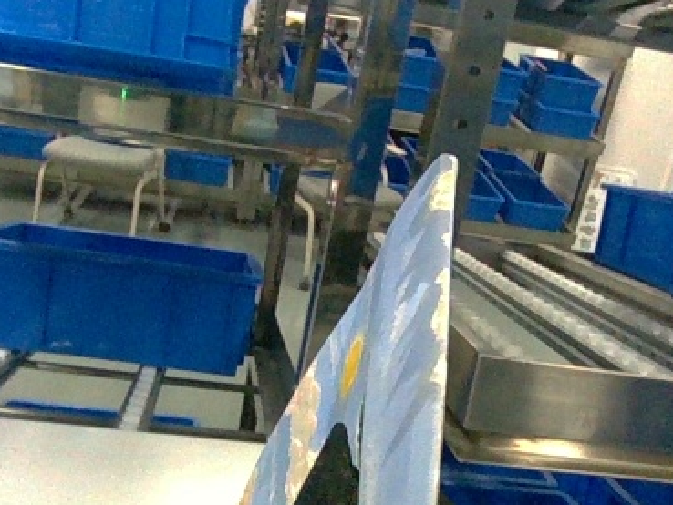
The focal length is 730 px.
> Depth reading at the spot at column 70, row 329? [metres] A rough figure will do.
Around 1.15m
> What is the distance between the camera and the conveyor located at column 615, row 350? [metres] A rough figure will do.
Around 0.89m
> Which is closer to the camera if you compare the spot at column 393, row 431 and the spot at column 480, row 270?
The spot at column 393, row 431
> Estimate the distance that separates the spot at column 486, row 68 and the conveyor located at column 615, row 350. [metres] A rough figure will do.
Around 0.40m
